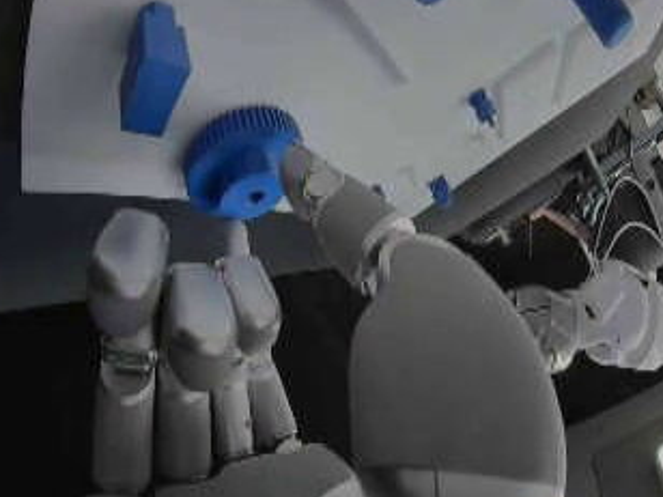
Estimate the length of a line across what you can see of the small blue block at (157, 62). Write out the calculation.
True span ≈ 3.2 cm
Opposite edges: (143, 135), (169, 4)
Span in pixels = √((169 - 143)² + (135 - 4)²) = 134 px
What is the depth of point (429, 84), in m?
0.139
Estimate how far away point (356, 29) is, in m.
0.096
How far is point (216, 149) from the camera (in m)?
0.110
